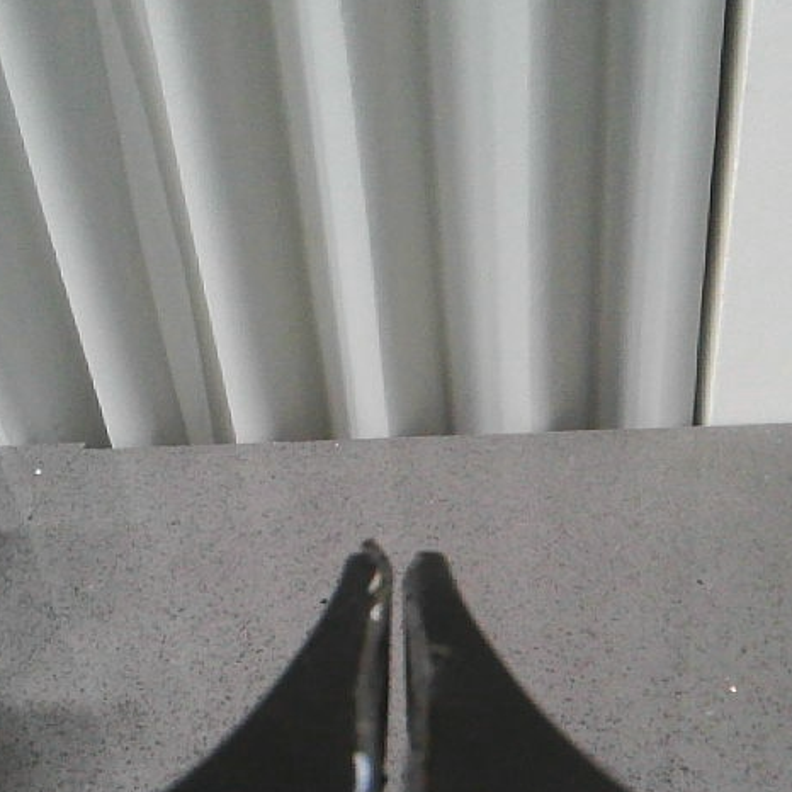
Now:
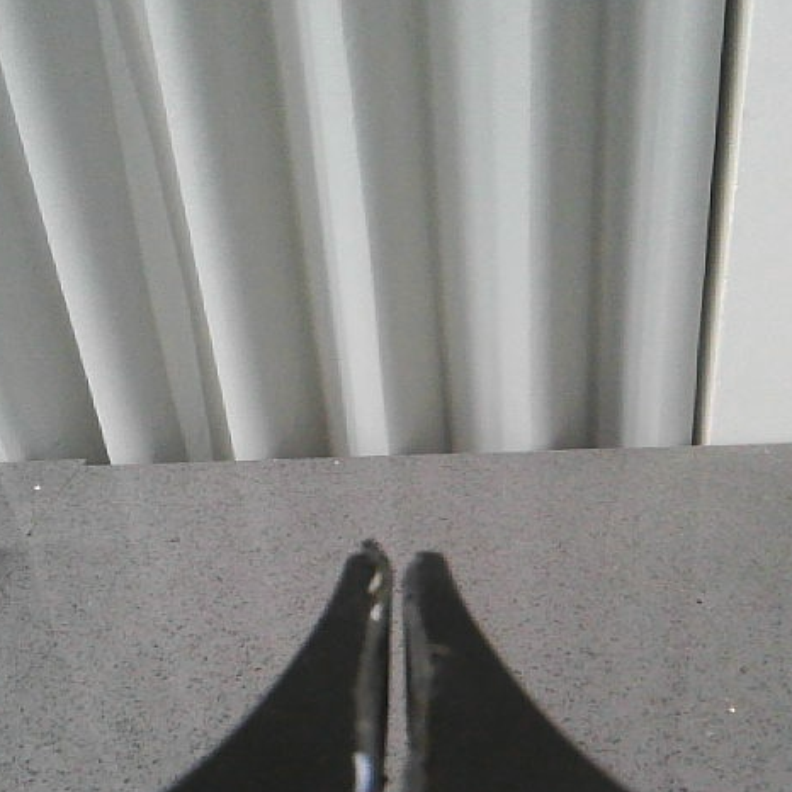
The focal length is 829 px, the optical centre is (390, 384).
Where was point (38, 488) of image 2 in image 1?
[39, 472]
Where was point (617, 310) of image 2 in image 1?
[618, 291]
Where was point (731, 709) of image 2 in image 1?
[732, 688]
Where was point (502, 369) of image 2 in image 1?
[502, 351]
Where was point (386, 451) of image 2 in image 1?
[386, 433]
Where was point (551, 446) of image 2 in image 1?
[551, 427]
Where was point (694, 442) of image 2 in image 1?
[695, 423]
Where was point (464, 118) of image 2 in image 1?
[464, 97]
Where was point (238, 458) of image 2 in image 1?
[239, 440]
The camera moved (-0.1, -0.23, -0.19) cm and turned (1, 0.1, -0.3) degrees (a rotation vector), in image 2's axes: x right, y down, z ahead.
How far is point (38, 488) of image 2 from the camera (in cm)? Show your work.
Match in image 1: (39, 472)
Lens distortion: small
Without the rotation = (39, 472) rotated by (-1, -0.1, 0.3) degrees = (36, 485)
Disparity in y = 485 - 488 = -3 px, too small to triangulate
Estimated depth ≈ 75.8 cm
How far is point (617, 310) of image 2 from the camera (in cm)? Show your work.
Match in image 1: (618, 291)
Lens distortion: small
Without the rotation = (618, 291) rotated by (-1, -0.1, 0.3) degrees = (616, 307)
Disparity in y = 307 - 310 = -3 px, too small to triangulate
Estimated depth ≈ 69.4 cm
